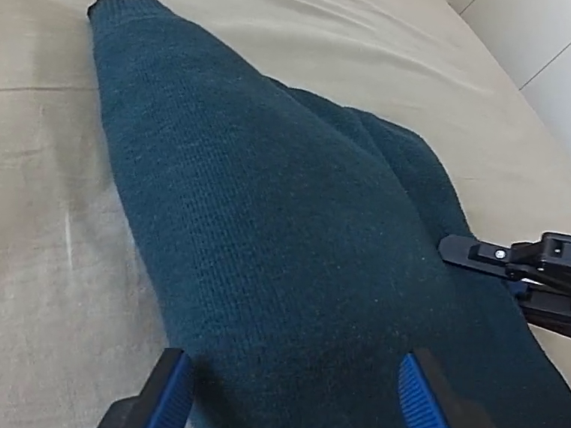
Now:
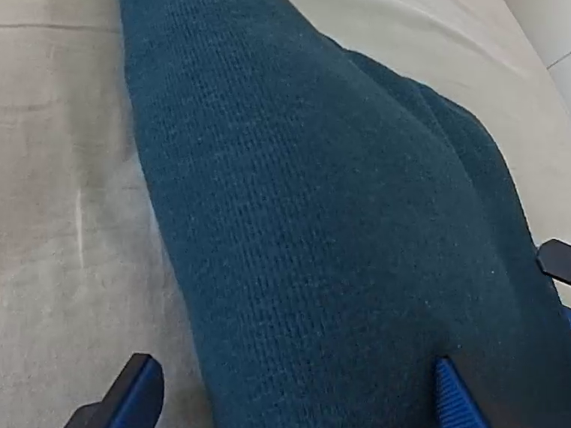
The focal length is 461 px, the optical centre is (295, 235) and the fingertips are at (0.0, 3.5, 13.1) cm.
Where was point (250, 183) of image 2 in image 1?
[194, 185]
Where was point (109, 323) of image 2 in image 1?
[93, 311]
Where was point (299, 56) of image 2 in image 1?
[235, 94]
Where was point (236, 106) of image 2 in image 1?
[184, 133]
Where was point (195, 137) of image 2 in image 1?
[155, 159]
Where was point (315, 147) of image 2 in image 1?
[242, 157]
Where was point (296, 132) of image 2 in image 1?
[228, 147]
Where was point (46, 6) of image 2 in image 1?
[34, 73]
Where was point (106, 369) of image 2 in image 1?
[90, 345]
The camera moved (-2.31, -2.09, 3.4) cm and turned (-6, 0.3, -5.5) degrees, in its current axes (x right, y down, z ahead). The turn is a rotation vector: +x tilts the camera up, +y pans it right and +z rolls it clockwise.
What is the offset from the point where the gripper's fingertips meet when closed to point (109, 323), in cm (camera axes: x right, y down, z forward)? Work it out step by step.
Match in image 1: (93, 311)
Lens distortion: noticeable, but triangulation still works here
With the camera's turn undone = (93, 311) rotated by (6, -0.3, 5.5) degrees = (88, 243)
Shift in y = 243 − 323 = -80 px
Pixels from centre = 243 − 235 = 8 px
Depth = (focal length × move down − pixels from centre × move ahead) / shift = (461 × (-2.09) − 8 × 3.4) / (-80) = (-963.49 − 27.2) / (-80) = -990.69 / (-80) = 12.4 cm
Right of the camera ≈ -5.4 cm
Down from the camera ≈ 2.6 cm
Offset = (right, down, depth) − fingertips = (-5.4, 2.6, 12.4) − (0.0, 3.5, 13.1) = (-5.4, -0.9, -0.7) cm
Would closing now pinch that exact spot? no
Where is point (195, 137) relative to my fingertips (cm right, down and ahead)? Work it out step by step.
Match in image 1: (155, 159)
Lens distortion: too large to triangulate
Depth ≈ 12.8 cm
Right of the camera = (x − centre x) × depth / focal length = (195 − 295) × 12.8 / 461 = -2.8 cm
Down from the camera = (y − centre y) × depth / focal length = (137 − 235) × 12.8 / 461 = -2.7 cm
Offset = (right, down, depth) − fingertips = (-2.8, -2.7, 12.8) − (0.0, 3.5, 13.1) = (-2.8, -6.2, -0.3) cm
Would closing now pinch that exact spot? no
